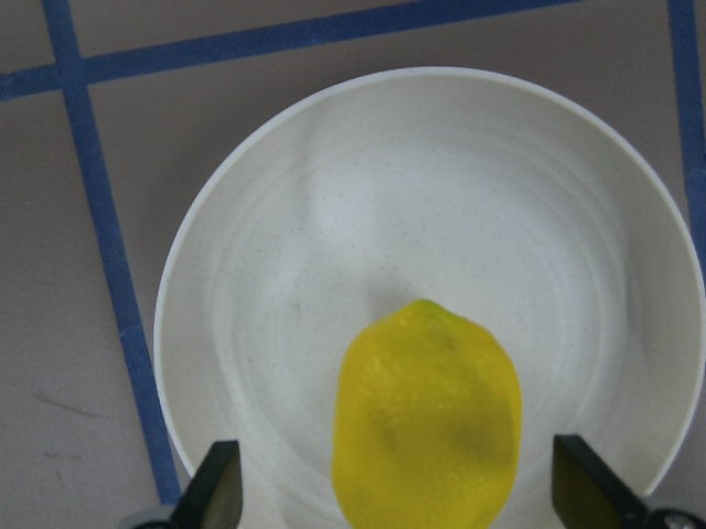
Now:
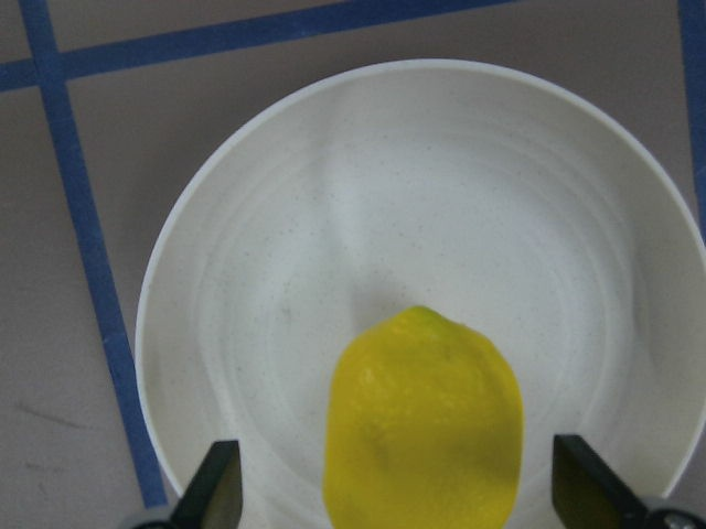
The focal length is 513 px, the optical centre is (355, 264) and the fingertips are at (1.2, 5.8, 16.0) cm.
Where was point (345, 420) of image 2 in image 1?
[354, 406]
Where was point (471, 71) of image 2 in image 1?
[472, 78]
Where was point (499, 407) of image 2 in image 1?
[498, 393]
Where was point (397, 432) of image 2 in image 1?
[403, 416]
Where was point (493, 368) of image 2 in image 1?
[493, 358]
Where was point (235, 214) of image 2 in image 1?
[248, 213]
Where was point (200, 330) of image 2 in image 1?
[214, 323]
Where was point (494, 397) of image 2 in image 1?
[494, 384]
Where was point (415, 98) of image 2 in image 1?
[419, 103]
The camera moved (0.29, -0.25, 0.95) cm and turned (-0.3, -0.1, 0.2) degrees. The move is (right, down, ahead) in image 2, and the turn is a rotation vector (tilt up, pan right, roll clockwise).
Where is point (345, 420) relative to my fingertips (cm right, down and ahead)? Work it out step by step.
Match in image 1: (354, 406)
Lens distortion: small
Corrected for the turn = (354, 406) rotated by (0.3, 0.1, -0.2) degrees = (355, 403)
Disparity in y = 403 - 420 = -17 px
Pixels from centre = 403 - 264 = 139 px
Depth = (focal length × move down - pixels from centre × move ahead) / disparity = (513 × (-0.25) - 139 × 0.95) / (-17) = (-128.25 - 132.05) / (-17) = -260.3 / (-17) = 15.3 cm
Right of the camera = (x - centre x) × depth / focal length = (345 - 355) × 15.3 / 513 = -0.3 cm
Down from the camera = (y - centre y) × depth / focal length = (420 - 264) × 15.3 / 513 = 4.7 cm
From the fingertips = (right, down, depth) - fingertips = (-0.3, 4.7, 15.3) - (1.2, 5.8, 16.0) = (-1.5, -1.1, -0.7) cm
Between the fingers? maybe
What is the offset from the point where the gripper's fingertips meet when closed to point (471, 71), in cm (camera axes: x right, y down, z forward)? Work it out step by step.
Match in image 1: (472, 78)
Lens distortion: small
Corrected for the turn = (472, 78) rotated by (0.3, 0.1, -0.2) degrees = (473, 74)
Disparity in y = 74 - 71 = 3 px, too small to triangulate
Depth by eye ≈ 16.4 cm
Right of the camera = (x - centre x) × depth / focal length = (471 - 355) × 16.4 / 513 = 3.7 cm
Down from the camera = (y - centre y) × depth / focal length = (71 - 264) × 16.4 / 513 = -6.2 cm
From the fingertips = (right, down, depth) - fingertips = (3.7, -6.2, 16.4) - (1.2, 5.8, 16.0) = (2.5, -12.0, 0.4) cm
Between the fingers? no
